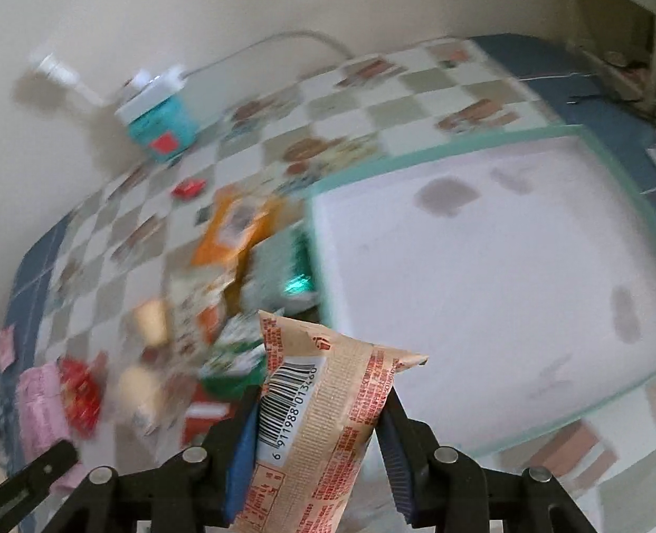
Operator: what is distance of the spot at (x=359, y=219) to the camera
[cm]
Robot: 27.7 cm
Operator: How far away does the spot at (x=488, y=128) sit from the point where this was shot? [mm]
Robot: 297 mm
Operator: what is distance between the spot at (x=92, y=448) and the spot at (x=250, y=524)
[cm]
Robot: 29.9 cm
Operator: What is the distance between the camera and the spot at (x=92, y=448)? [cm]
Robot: 24.1 cm
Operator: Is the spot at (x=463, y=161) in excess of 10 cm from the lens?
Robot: yes
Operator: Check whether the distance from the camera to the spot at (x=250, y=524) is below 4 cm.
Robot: no
